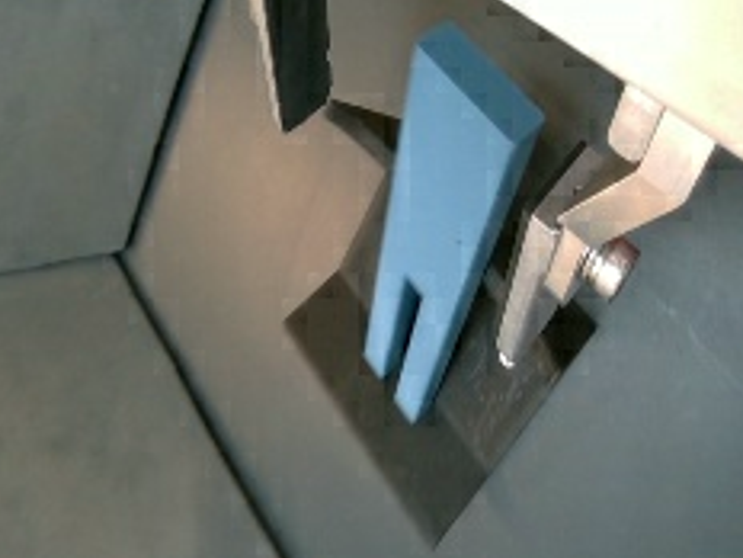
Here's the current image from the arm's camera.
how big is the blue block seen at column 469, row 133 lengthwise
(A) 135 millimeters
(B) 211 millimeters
A
